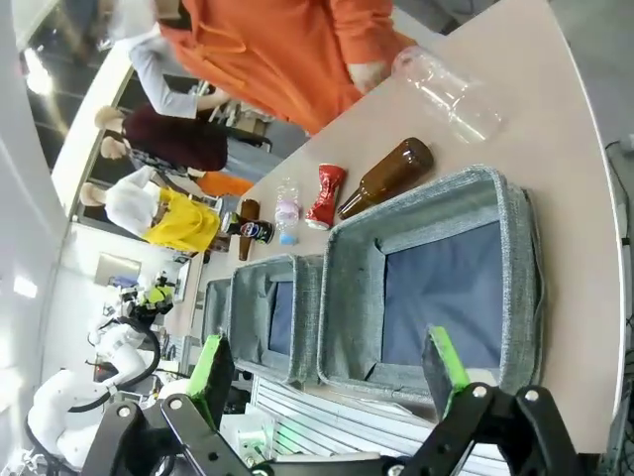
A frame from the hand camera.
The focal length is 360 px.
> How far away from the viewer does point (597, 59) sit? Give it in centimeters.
Around 99.4 cm.
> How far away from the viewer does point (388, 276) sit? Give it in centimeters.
Around 51.6 cm.
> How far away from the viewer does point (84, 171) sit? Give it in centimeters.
Around 421.6 cm.
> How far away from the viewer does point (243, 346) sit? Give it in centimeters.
Around 79.3 cm.
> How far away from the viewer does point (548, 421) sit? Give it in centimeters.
Around 7.7 cm.
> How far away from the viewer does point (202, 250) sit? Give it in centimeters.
Around 295.6 cm.
